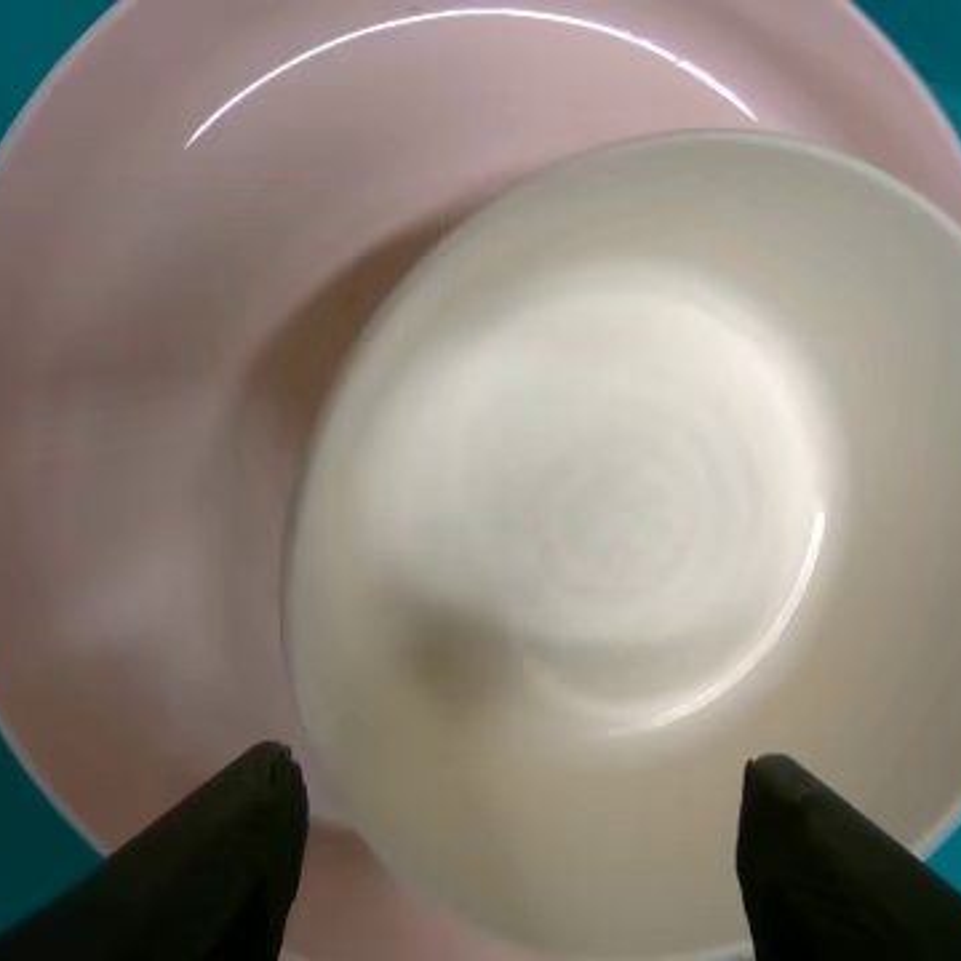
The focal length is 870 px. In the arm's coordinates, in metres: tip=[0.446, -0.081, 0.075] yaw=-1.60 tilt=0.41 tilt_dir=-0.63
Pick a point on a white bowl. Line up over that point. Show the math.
White bowl: at (671, 508)
Where the gripper would land: (430, 614)
Error right in the picture ≈ 0.047 m
Error up in the picture ≈ 0.018 m
Picture right, in the arm's axes = (cos(yaw), sin(yaw)) = (cos(-1.60), sin(-1.60)) = (-0.029, -1.000)
Picture up, in the arm's axes = (-sin(yaw), cos(yaw)) = (1.000, -0.029)
Move = error right × picture right + error up × picture up = 0.047 × (-0.029, -1.000) + 0.018 × (1.000, -0.029) = (0.017, -0.048) m
Goal = tip + move = (0.446, -0.081) + (0.017, -0.048) = (0.463, -0.129) m
Length of the move = √(0.017² + (-0.048)²) = 0.051 m
Already lined up (within 0.02 m)? 0.051 ≥ 0.02, so no
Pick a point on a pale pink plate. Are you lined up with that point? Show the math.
Pale pink plate: at (110, 457)
Where the gripper would land: (430, 614)
Error right in the picture ≈ -0.055 m
Error up in the picture ≈ 0.030 m
Picture right, in the arm's axes = (cos(yaw), sin(yaw)) = (cos(-1.60), sin(-1.60)) = (-0.029, -1.000)
Picture up, in the arm's axes = (-sin(yaw), cos(yaw)) = (1.000, -0.029)
Move = error right × picture right + error up × picture up = -0.055 × (-0.029, -1.000) + 0.030 × (1.000, -0.029) = (0.032, 0.054) m
Goal = tip + move = (0.446, -0.081) + (0.032, 0.054) = (0.478, -0.027) m
Length of the move = √(0.032² + 0.054²) = 0.063 m
Lined up (within 0.02 m)? 0.063 ≥ 0.02, so no
